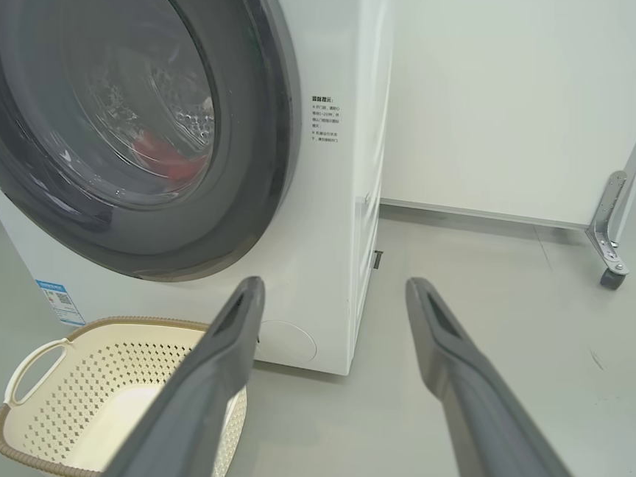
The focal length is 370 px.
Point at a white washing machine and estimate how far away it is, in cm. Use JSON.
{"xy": [168, 112], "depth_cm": 47.2}
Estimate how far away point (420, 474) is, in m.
0.49
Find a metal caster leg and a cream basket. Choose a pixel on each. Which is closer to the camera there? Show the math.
Metal caster leg: pixel (600, 235), depth ≈ 88.9 cm
Cream basket: pixel (59, 430), depth ≈ 48.8 cm
Depths: 48.8 < 88.9
Answer: cream basket
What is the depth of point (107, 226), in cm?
46.4
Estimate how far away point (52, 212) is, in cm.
47.0
